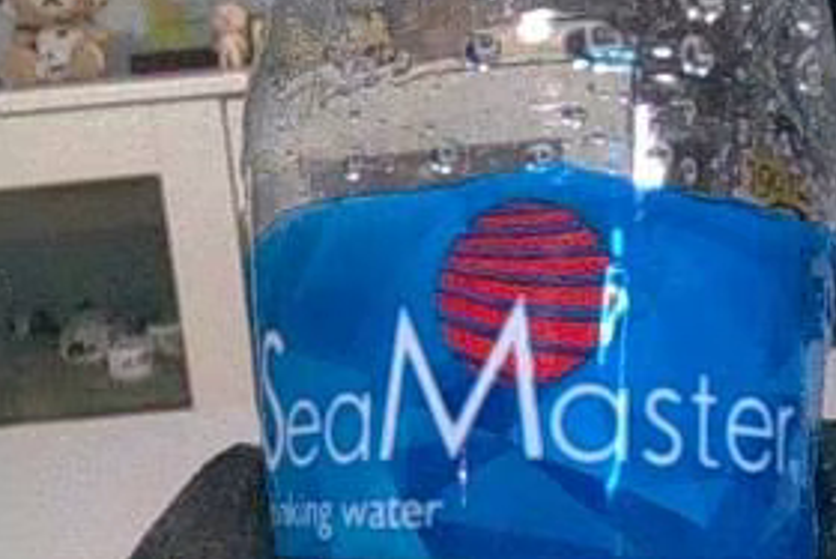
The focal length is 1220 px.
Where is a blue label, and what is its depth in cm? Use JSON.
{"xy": [547, 369], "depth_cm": 7.7}
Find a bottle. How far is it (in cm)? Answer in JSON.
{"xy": [547, 115], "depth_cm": 8.1}
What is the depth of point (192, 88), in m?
1.037
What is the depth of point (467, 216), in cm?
7.9
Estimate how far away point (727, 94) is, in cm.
8.3
